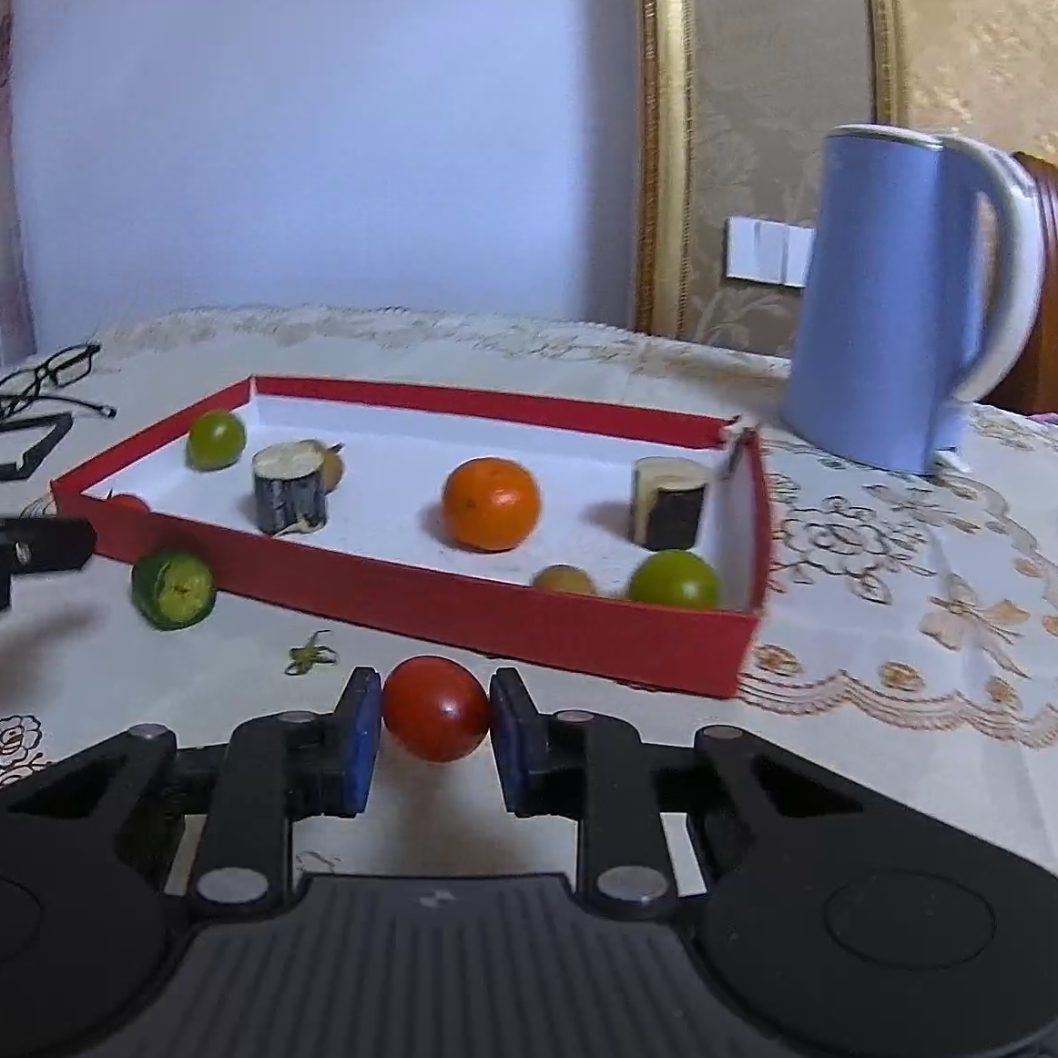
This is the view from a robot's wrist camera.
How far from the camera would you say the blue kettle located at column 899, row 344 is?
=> about 35.4 cm
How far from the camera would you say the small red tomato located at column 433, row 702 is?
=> about 13.0 cm
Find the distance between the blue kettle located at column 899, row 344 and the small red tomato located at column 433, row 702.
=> about 40.3 cm
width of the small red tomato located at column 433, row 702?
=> about 2.3 cm
